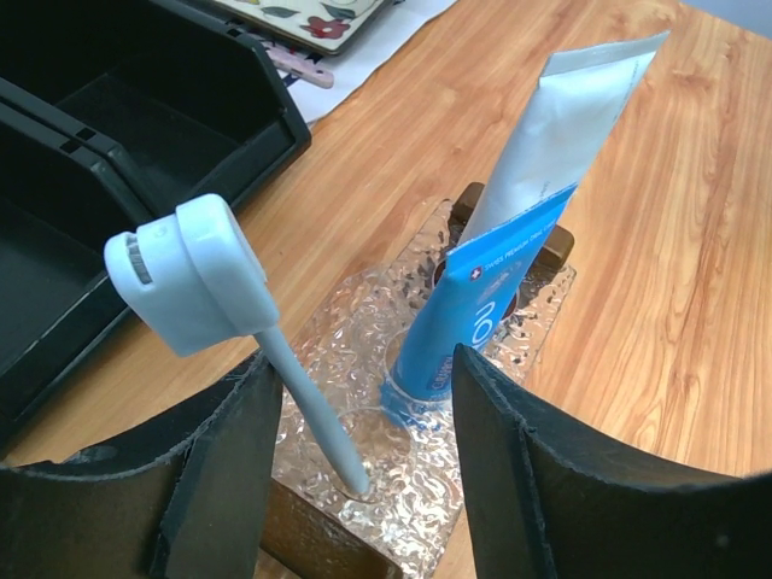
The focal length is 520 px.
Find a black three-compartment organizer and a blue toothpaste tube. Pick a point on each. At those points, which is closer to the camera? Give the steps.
Black three-compartment organizer: at (54, 115), depth ~ 24.3 cm
Blue toothpaste tube: at (590, 77), depth ~ 14.4 cm
Depths: 14.4 < 24.3
Closer: blue toothpaste tube
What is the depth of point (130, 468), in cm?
6.4
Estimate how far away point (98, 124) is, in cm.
35.0
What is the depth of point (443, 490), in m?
0.187
